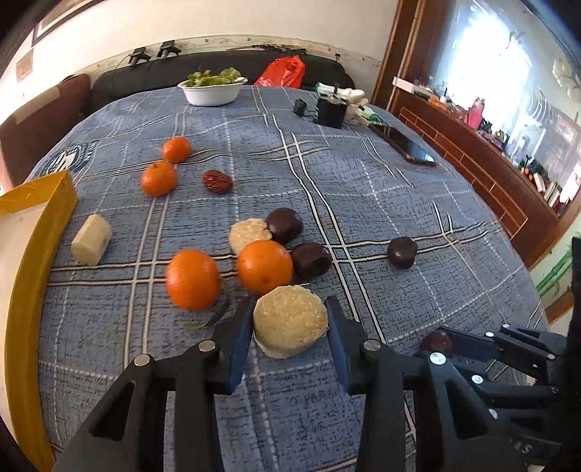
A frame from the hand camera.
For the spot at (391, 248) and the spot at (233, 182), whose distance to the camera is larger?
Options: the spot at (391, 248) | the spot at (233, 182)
the spot at (233, 182)

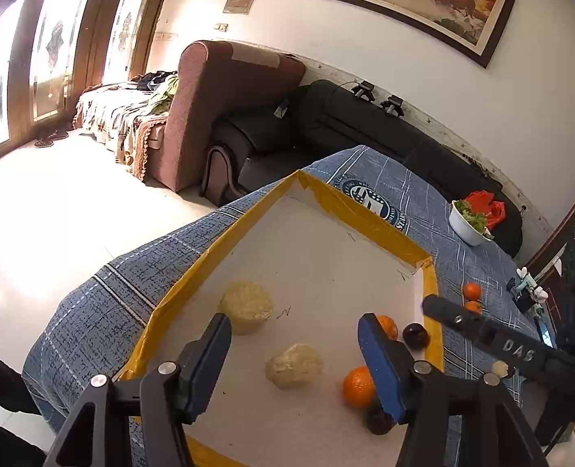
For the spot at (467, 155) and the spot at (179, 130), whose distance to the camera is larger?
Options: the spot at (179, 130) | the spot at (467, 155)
the spot at (467, 155)

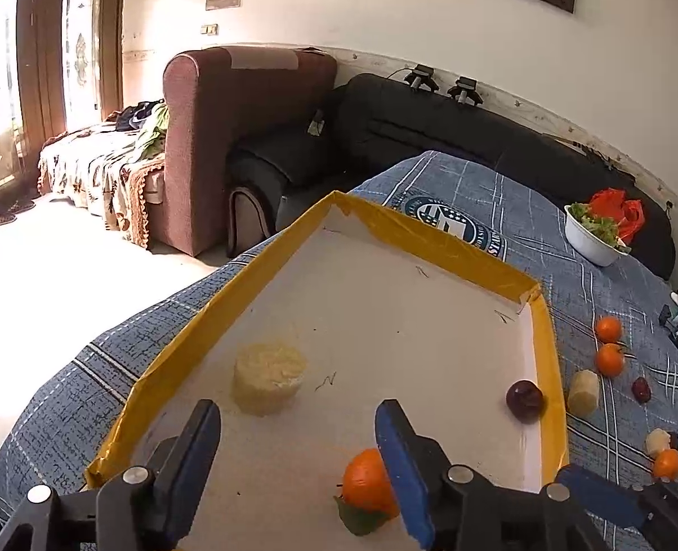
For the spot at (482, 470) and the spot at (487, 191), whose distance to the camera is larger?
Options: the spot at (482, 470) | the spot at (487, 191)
the spot at (487, 191)

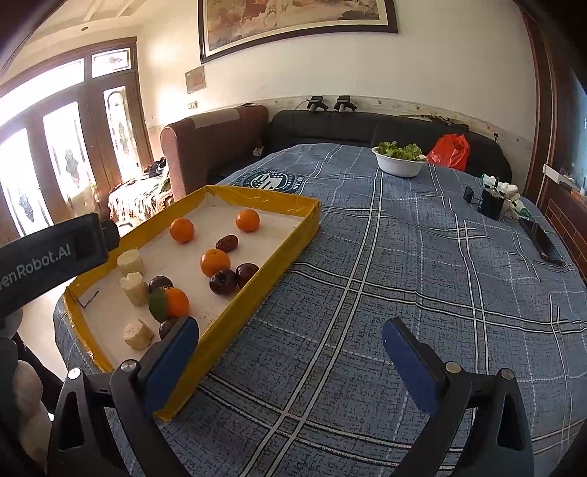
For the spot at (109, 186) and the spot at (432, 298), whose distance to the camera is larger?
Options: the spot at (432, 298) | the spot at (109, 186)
the spot at (109, 186)

